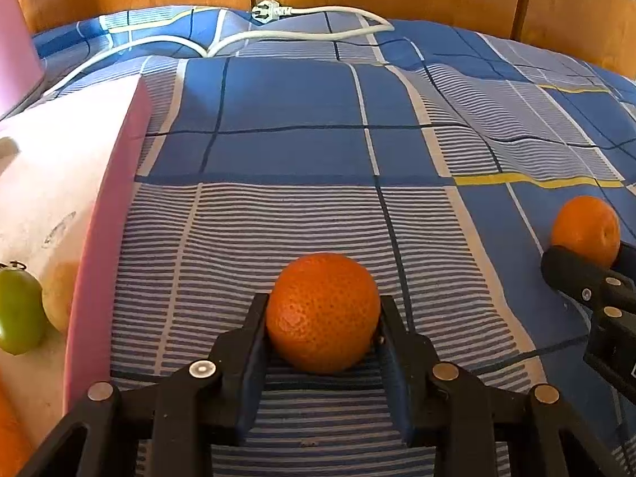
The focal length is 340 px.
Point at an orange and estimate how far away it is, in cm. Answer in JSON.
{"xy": [323, 313], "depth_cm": 9.4}
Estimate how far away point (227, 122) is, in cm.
21.6
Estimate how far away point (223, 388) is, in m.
0.072
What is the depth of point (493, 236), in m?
0.155
